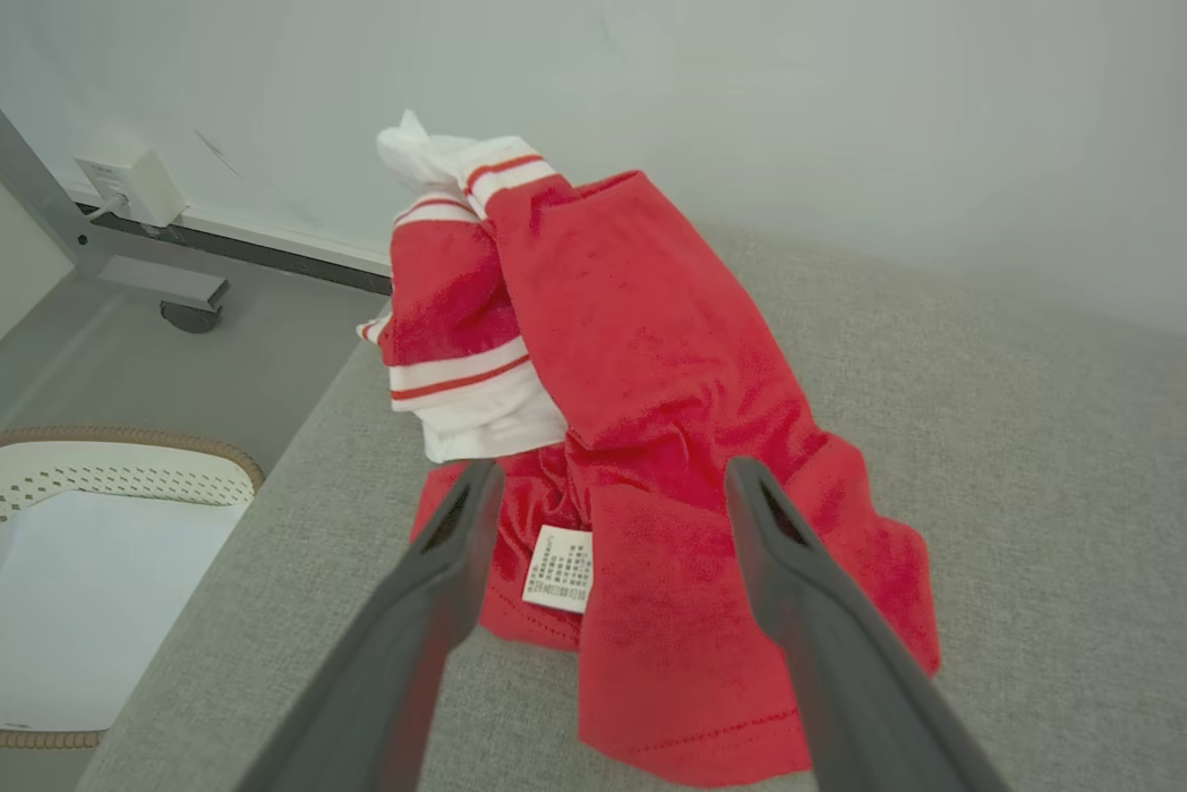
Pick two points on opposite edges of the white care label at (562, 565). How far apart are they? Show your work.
True size ≈ 2.2 cm
Opposite edges: (553, 607), (570, 530)
Apparent size = √((570 − 553)² + (607 − 530)²) = 79 px
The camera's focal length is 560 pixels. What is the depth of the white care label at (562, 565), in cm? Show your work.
Depth = focal length × true size ÷ apparent size = 560 × 2.2 ÷ 79 = 15.6 cm
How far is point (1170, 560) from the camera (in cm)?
18.4
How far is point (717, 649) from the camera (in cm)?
14.1
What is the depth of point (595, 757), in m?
0.15
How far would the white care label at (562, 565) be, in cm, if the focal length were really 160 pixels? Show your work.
Depth = focal length × true size ÷ apparent size = 160 × 2.2 ÷ 79 = 4.5 cm
